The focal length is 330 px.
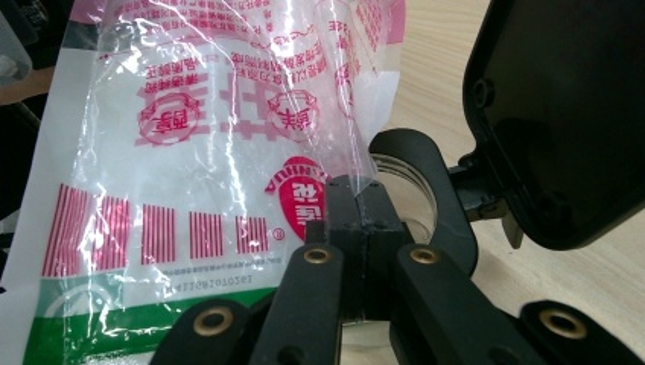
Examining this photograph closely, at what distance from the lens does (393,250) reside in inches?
3.11

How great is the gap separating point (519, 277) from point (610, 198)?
118mm

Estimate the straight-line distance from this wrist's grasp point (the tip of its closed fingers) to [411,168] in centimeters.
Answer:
3.6

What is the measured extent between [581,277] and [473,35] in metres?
0.212

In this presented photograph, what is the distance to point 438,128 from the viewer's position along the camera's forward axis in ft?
0.789

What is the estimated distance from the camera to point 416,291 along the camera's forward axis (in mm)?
61

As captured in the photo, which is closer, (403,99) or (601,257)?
(601,257)

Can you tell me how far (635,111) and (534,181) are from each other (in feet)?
0.115

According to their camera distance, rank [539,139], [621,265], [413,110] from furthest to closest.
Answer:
[413,110] → [621,265] → [539,139]

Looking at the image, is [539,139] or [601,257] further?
[601,257]

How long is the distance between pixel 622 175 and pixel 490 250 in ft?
0.414

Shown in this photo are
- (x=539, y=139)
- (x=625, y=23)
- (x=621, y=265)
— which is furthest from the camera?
(x=621, y=265)

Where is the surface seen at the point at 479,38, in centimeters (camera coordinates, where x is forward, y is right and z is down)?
(11.2, 5.4, -4.9)

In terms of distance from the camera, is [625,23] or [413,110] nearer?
[625,23]

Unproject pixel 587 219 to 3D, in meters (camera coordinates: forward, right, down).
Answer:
(0.079, 0.064, 0.009)

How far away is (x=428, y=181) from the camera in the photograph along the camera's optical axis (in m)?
0.126

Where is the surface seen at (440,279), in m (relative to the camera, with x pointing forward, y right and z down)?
(0.063, 0.023, 0.019)

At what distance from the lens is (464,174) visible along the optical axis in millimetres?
125

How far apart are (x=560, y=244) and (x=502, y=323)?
1.93 inches

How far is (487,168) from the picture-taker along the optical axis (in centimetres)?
11.9

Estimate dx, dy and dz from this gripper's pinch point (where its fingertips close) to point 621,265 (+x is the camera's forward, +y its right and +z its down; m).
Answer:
(0.051, 0.140, 0.035)

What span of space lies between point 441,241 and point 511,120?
45mm

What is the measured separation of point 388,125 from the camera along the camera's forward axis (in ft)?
0.836

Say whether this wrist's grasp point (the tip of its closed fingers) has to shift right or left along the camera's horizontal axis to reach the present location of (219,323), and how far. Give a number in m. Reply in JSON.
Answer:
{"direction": "left", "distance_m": 0.027}

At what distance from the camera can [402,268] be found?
68mm

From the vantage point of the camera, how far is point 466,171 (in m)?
0.124

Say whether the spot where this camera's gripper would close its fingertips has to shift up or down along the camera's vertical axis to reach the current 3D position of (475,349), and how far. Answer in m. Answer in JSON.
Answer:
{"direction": "down", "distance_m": 0.017}
